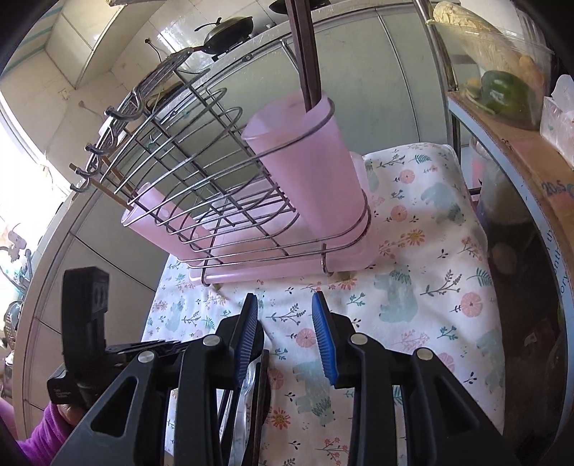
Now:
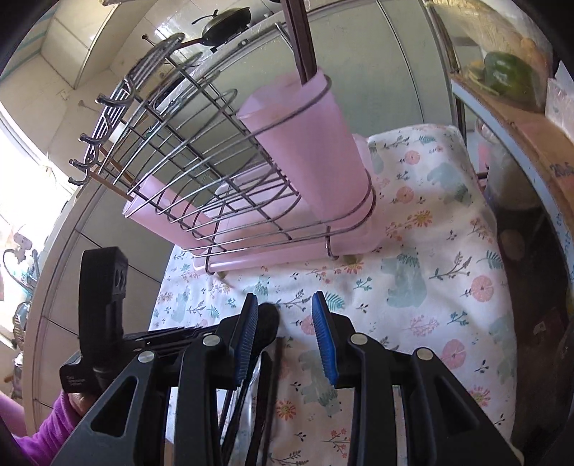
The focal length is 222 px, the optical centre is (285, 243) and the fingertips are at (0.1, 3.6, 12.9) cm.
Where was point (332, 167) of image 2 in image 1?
[331, 189]
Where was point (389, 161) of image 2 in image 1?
[384, 179]
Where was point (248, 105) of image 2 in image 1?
[253, 127]
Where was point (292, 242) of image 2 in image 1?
[288, 258]
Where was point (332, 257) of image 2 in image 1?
[326, 273]
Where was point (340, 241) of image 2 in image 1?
[335, 258]
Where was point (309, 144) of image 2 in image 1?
[310, 167]
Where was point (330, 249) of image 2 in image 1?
[325, 265]
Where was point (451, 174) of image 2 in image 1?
[445, 193]
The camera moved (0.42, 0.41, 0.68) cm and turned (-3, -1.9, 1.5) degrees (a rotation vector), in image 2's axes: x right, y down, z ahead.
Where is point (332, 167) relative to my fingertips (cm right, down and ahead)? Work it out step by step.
In image 1: (331, 189)
Lens distortion: small
Corrected for the turn = (331, 189) rotated by (3, 1.9, -1.5) degrees = (338, 175)
Disparity in y = 175 - 167 = 8 px, too small to triangulate
Depth ~ 13.6 cm
Right of the camera ~ 3.1 cm
Down from the camera ~ -5.0 cm
Offset = (right, down, depth) - fingertips = (3.1, -5.0, 13.6) - (0.1, 3.6, 12.9) = (3.0, -8.6, 0.7) cm
Would closing now pinch that exact spot? no
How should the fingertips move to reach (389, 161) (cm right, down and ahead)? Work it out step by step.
In image 1: (384, 179)
Lens distortion: too large to triangulate
Depth ~ 24.0 cm
Right of the camera ~ 12.9 cm
Down from the camera ~ -10.3 cm
Offset = (right, down, depth) - fingertips = (12.9, -10.3, 24.0) - (0.1, 3.6, 12.9) = (12.8, -13.9, 11.1) cm
Would closing now pinch that exact spot? no
